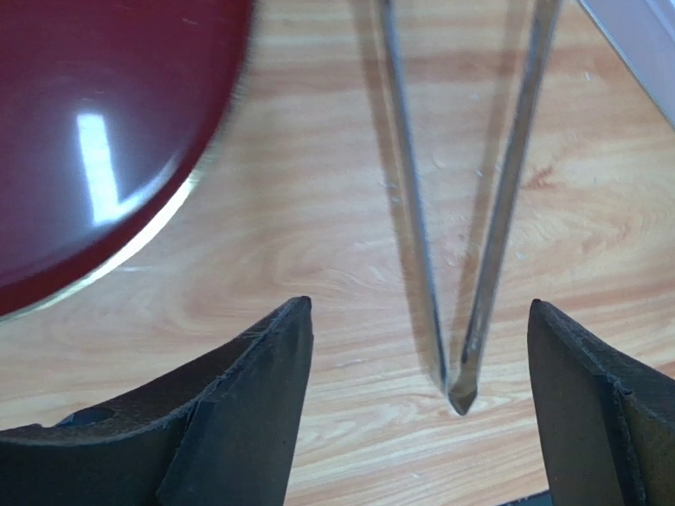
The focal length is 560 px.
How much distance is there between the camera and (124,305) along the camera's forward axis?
0.278m

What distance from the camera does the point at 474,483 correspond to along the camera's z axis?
13.28 inches

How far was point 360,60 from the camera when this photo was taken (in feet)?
0.887

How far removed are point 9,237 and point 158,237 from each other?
0.058 meters

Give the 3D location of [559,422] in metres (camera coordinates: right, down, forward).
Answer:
(0.045, 0.035, 0.110)

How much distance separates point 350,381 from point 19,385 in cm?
15.3

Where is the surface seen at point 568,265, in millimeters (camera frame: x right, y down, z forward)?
(137, 8, 316)

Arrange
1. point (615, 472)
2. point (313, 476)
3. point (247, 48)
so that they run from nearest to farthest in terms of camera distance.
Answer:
1. point (615, 472)
2. point (247, 48)
3. point (313, 476)

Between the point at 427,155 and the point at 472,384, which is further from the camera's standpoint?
the point at 472,384

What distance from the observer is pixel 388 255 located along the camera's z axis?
29.5 cm

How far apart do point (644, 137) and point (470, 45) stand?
4.81 inches

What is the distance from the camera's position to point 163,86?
10.05 inches

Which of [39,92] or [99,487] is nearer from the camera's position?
[99,487]

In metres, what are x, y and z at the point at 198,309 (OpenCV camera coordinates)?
(-0.065, 0.027, 0.284)

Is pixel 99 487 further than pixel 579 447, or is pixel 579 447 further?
pixel 579 447

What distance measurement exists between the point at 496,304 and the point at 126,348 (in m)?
0.192

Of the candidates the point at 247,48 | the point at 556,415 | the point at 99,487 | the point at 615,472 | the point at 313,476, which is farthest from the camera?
the point at 313,476

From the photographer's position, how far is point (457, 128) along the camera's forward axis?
0.286 m

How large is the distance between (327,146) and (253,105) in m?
0.039

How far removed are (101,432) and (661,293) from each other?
0.353 metres

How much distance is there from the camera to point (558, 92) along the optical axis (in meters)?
0.291

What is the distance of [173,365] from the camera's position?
288mm

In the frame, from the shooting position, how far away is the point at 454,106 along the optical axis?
0.283 metres
